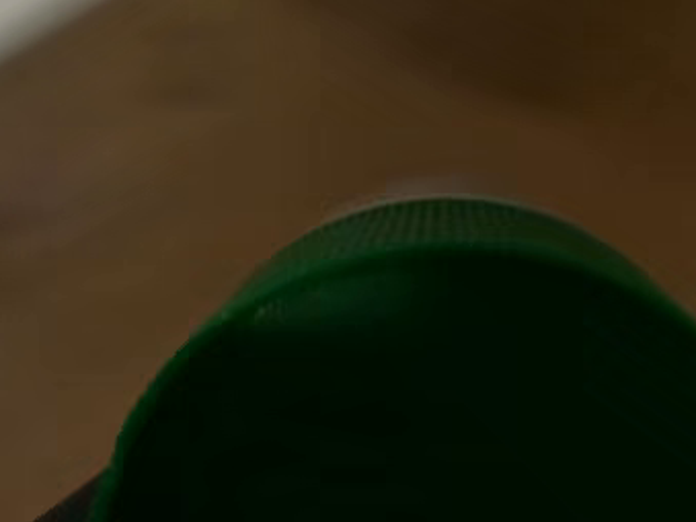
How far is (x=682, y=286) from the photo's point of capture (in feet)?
0.971

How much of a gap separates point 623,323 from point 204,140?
1.132 ft

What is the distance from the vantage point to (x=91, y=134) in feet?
1.329

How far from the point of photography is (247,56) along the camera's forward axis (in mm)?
380

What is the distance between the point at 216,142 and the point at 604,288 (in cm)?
33.9

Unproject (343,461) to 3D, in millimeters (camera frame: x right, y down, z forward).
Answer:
(0, 19, 65)

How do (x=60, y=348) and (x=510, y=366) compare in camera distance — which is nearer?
(x=510, y=366)

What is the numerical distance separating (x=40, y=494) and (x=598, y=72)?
371mm

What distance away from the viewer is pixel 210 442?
2.67 inches

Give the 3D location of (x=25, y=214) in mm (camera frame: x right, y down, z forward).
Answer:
(-183, -27, 413)

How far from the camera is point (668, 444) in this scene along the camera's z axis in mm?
61

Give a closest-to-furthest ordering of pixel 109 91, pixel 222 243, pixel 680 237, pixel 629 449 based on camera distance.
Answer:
pixel 629 449, pixel 680 237, pixel 222 243, pixel 109 91

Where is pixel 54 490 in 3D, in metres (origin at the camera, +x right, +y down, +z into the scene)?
(-0.155, 0.122, 0.388)

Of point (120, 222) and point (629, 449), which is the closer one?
point (629, 449)

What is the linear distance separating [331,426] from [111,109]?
0.377m

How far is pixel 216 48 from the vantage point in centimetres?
38.6

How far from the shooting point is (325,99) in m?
0.362

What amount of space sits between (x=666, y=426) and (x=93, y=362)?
370mm

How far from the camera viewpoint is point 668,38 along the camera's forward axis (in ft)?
1.012

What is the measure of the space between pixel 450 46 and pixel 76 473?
303mm

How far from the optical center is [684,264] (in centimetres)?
29.7

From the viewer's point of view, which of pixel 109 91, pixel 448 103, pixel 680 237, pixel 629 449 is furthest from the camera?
pixel 109 91

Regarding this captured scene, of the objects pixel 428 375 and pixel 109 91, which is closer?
pixel 428 375
